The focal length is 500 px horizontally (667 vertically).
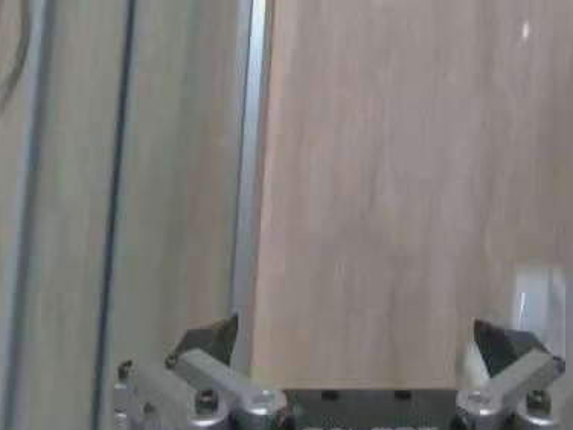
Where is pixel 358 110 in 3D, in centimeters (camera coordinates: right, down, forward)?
(11.9, -12.6, 78.8)

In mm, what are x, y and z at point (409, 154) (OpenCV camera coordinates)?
(196, -71, 767)

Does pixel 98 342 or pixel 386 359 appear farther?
pixel 386 359

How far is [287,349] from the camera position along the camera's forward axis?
791mm

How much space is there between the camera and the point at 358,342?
76.9 centimetres

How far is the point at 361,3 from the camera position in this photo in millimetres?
796

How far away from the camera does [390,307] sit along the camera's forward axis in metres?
0.761

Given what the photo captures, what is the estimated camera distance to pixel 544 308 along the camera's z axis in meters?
0.567

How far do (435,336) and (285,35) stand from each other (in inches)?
17.16

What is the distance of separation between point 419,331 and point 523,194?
0.741ft

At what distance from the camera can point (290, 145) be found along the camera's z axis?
809mm

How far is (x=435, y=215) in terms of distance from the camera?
2.474ft

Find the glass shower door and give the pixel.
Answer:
(75,110)

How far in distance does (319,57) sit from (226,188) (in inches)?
8.70

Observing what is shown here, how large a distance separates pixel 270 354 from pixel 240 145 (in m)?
0.251

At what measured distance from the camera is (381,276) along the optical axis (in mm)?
767

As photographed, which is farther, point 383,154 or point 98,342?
point 383,154
